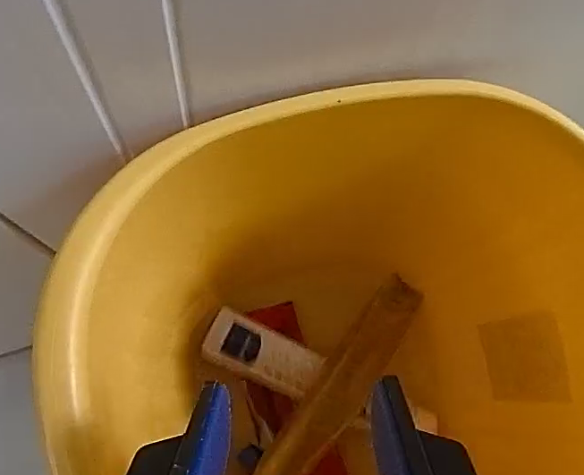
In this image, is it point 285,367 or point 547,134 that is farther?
point 285,367

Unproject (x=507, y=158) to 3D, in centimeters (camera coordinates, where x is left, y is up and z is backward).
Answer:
(-8.7, 3.2, -21.0)

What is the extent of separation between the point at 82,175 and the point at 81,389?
8.2cm

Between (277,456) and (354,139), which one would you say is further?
(277,456)

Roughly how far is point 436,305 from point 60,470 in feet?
0.850

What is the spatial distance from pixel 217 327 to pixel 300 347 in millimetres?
57

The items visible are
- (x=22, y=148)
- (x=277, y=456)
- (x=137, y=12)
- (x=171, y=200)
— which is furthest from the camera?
(x=277, y=456)

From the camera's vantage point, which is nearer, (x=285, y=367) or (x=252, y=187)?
(x=252, y=187)

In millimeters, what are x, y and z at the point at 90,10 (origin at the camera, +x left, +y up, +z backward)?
(44, 50, -108)

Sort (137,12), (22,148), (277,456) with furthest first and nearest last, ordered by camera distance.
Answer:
(277,456) → (22,148) → (137,12)

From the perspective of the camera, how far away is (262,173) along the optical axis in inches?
8.13

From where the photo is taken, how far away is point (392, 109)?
7.19 inches

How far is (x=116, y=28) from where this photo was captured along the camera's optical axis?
11.7 centimetres

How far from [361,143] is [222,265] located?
0.127 metres

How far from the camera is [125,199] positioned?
158 mm

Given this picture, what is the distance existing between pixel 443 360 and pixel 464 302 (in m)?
0.053

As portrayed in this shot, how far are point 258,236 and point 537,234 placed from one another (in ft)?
0.455

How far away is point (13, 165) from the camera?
163 millimetres

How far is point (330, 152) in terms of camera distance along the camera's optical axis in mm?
206

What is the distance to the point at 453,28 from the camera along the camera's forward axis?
0.530 ft

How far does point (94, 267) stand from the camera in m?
0.152

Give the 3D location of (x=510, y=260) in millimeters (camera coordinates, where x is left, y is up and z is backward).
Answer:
(-108, -11, -257)

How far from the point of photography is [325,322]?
0.376m
